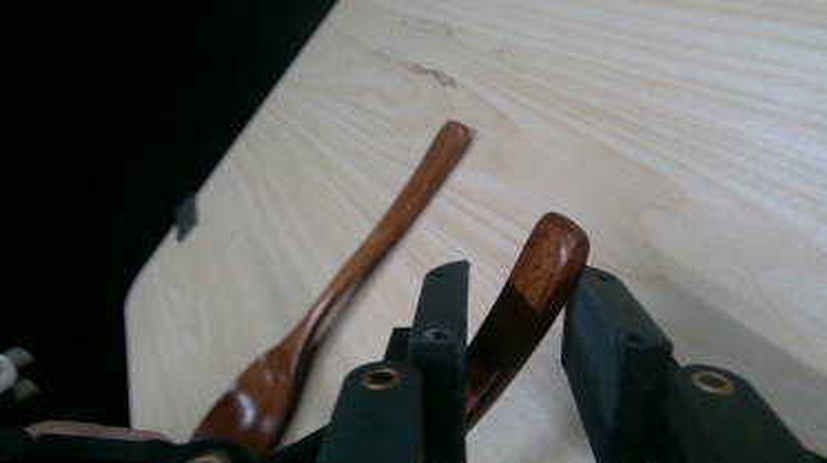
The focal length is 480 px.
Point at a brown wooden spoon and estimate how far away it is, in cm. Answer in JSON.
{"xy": [533, 297], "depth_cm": 8.9}
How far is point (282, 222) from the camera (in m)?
0.270
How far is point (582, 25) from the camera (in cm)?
18.8
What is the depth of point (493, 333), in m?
0.092
